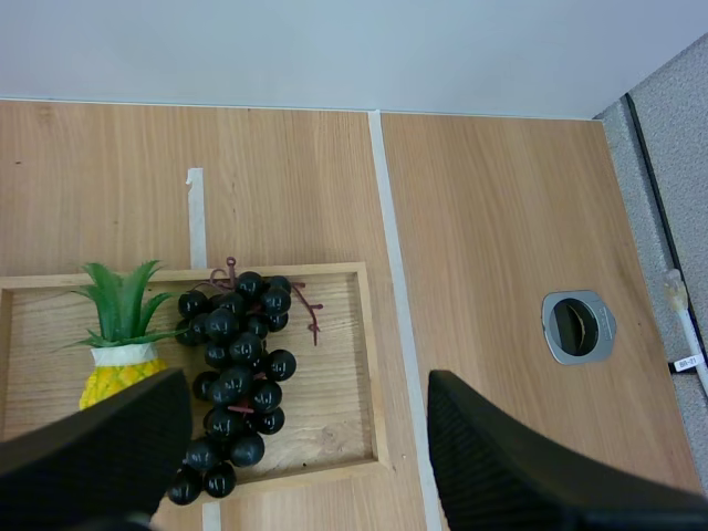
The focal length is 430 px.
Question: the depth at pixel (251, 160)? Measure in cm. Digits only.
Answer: 37.1

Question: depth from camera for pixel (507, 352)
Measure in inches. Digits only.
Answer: 15.1

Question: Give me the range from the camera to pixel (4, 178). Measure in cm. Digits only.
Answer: 32.2

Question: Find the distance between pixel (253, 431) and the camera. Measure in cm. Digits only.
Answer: 27.0

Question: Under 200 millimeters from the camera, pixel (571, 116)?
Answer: no

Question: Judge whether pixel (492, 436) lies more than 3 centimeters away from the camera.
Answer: yes

